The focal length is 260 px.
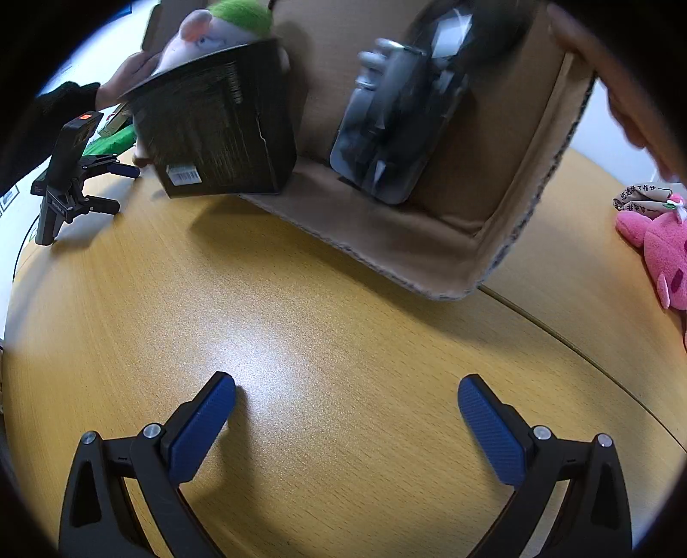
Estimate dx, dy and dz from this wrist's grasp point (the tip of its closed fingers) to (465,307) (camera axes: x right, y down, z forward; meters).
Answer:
(0.064, -0.031, 0.004)

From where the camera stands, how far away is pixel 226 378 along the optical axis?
95 mm

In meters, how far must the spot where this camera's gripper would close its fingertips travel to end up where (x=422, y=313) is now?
0.049

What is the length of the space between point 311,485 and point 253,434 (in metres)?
0.032

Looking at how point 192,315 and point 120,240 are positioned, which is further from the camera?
point 120,240

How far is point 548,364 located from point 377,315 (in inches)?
4.00

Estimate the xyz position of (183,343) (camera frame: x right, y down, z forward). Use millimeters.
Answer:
(-84, 23, 120)

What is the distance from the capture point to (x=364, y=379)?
0.366ft

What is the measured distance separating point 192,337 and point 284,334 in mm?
51

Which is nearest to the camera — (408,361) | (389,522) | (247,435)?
(389,522)

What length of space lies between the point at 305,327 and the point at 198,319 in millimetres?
60

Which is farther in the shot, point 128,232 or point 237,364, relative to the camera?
point 128,232

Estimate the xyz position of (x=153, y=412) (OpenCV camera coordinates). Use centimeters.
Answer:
(-9.2, 5.5, 9.6)

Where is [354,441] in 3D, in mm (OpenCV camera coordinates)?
(4, 57, 95)

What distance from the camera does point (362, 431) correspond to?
0.321ft

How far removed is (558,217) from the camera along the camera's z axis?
20.1 centimetres

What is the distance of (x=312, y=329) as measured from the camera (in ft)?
0.415

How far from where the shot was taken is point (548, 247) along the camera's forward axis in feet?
0.554

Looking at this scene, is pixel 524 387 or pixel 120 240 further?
pixel 120 240

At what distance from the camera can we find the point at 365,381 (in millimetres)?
111

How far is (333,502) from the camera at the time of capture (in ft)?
0.261

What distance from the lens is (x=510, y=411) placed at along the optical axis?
0.071 metres

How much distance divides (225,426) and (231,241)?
11.9cm

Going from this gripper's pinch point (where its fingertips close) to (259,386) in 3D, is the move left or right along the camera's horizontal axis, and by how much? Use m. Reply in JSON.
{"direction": "left", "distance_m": 0.038}

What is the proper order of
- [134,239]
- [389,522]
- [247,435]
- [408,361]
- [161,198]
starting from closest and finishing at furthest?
1. [389,522]
2. [247,435]
3. [408,361]
4. [134,239]
5. [161,198]

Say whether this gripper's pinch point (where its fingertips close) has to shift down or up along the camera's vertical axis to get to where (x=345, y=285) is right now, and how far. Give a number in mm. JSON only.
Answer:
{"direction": "up", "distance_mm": 44}
